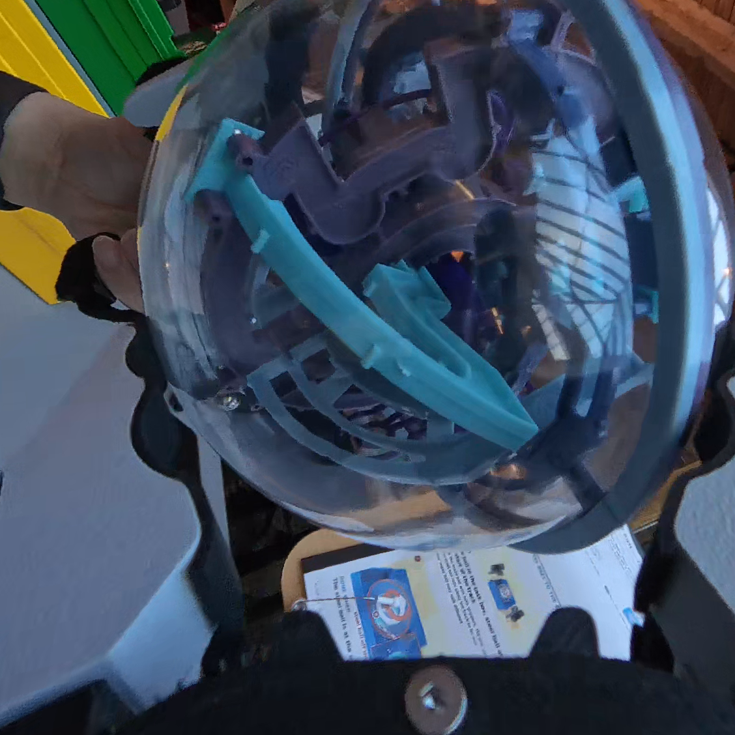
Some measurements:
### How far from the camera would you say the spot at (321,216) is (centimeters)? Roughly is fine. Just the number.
11

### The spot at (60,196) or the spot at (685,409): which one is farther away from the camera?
spot at (60,196)

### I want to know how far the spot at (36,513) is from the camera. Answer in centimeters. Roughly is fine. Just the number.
8

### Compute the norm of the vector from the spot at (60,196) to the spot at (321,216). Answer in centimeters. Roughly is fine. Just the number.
21

